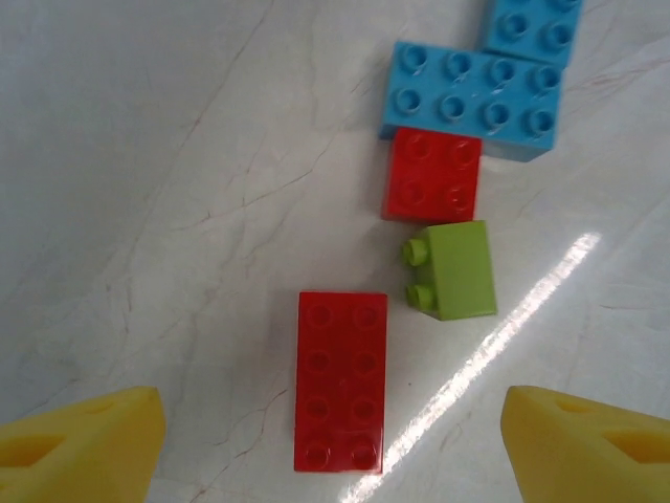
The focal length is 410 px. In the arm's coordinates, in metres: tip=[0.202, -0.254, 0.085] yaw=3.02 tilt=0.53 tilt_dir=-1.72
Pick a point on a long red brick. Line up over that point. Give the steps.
Long red brick: pixel (341, 381)
Where the gripper would land: (329, 364)
Gap right in the picture ≈ 0.004 m
Gap up in the picture ≈ -0.007 m
Picture right, in the arm's axes = (cos(yaw), sin(yaw)) = (cos(3.02), sin(3.02)) = (-0.993, 0.121)
Picture up, in the arm's axes = (-sin(yaw), cos(yaw)) = (-0.121, -0.993)
Move = gap right × picture right + gap up × picture up = 0.004 × (-0.993, 0.121) + (-0.007) × (-0.121, -0.993) = (-0.003, 0.007) m
Goal = tip + move = (0.202, -0.254) + (-0.003, 0.007) = (0.199, -0.247) m
Length of the move = √((-0.003)² + 0.007²) = 0.008 m
Lined up already (within 0.02 m)? 0.008 < 0.02, so yes
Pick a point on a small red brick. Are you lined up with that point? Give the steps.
Small red brick: pixel (432, 175)
Where the gripper would land: (329, 364)
Gap right in the picture ≈ 0.038 m
Gap up in the picture ≈ 0.067 m
Picture right, in the arm's axes = (cos(yaw), sin(yaw)) = (cos(3.02), sin(3.02)) = (-0.993, 0.121)
Picture up, in the arm's axes = (-sin(yaw), cos(yaw)) = (-0.121, -0.993)
Move = gap right × picture right + gap up × picture up = 0.038 × (-0.993, 0.121) + 0.067 × (-0.121, -0.993) = (-0.046, -0.062) m
Goal = tip + move = (0.202, -0.254) + (-0.046, -0.062) = (0.156, -0.316) m
Length of the move = √((-0.046)² + (-0.062)²) = 0.077 m
Lined up (within 0.02 m)? 0.077 ≥ 0.02, so no
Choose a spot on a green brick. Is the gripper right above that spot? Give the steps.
Green brick: pixel (456, 269)
Where the gripper would land: (329, 364)
Gap right in the picture ≈ 0.041 m
Gap up in the picture ≈ 0.032 m
Picture right, in the arm's axes = (cos(yaw), sin(yaw)) = (cos(3.02), sin(3.02)) = (-0.993, 0.121)
Picture up, in the arm's axes = (-sin(yaw), cos(yaw)) = (-0.121, -0.993)
Move = gap right × picture right + gap up × picture up = 0.041 × (-0.993, 0.121) + 0.032 × (-0.121, -0.993) = (-0.045, -0.027) m
Goal = tip + move = (0.202, -0.254) + (-0.045, -0.027) = (0.157, -0.281) m
Length of the move = √((-0.045)² + (-0.027)²) = 0.052 m
Lined up (within 0.02 m)? 0.052 ≥ 0.02, so no
